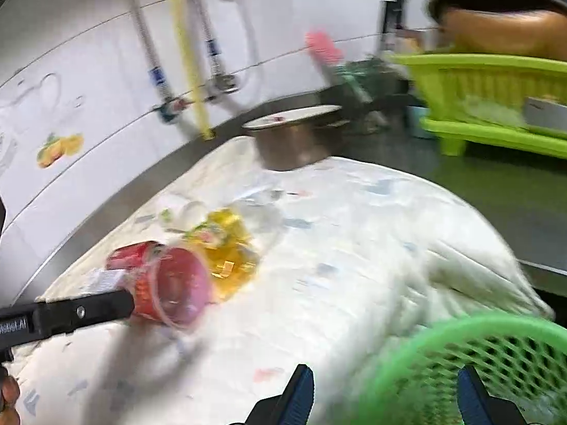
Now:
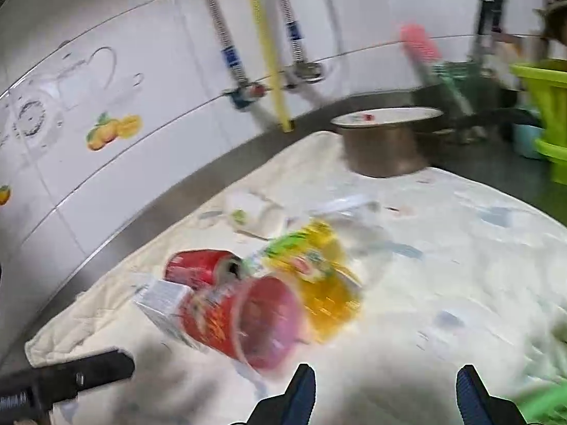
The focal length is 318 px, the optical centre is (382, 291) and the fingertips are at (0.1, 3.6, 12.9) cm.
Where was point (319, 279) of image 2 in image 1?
[218, 246]
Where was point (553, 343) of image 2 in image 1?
[436, 287]
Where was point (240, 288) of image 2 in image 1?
[158, 257]
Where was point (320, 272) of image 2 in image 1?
[219, 240]
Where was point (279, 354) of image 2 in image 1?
[193, 314]
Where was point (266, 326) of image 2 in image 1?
[183, 295]
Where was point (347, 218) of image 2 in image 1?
[251, 204]
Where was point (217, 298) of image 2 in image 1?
[142, 269]
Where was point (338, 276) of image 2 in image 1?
[236, 245]
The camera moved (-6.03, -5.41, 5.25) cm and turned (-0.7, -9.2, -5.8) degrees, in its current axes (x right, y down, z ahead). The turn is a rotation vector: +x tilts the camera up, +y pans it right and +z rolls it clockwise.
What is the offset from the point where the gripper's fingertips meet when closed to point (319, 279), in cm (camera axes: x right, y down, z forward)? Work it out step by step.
Match in image 1: (218, 246)
Lens distortion: too large to triangulate
Depth by eye ~ 26.1 cm
Right of the camera = (x - centre x) * depth / focal length = (319 - 382) * 26.1 / 318 = -5.2 cm
Down from the camera = (y - centre y) * depth / focal length = (279 - 291) * 26.1 / 318 = -1.0 cm
From the fingertips = (right, down, depth) - fingertips = (-5.2, -1.0, 26.1) - (0.1, 3.6, 12.9) = (-5.3, -4.6, 13.2) cm
Is that point where the fingertips would close? no
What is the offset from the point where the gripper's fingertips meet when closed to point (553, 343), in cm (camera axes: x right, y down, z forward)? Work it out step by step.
Match in image 1: (436, 287)
Lens distortion: too large to triangulate
Depth by eye ~ 28.5 cm
Right of the camera ~ 17.3 cm
Down from the camera ~ 5.2 cm
From the fingertips = (right, down, depth) - fingertips = (17.3, 5.2, 28.5) - (0.1, 3.6, 12.9) = (17.2, 1.6, 15.6) cm
Is that point where the fingertips would close? no
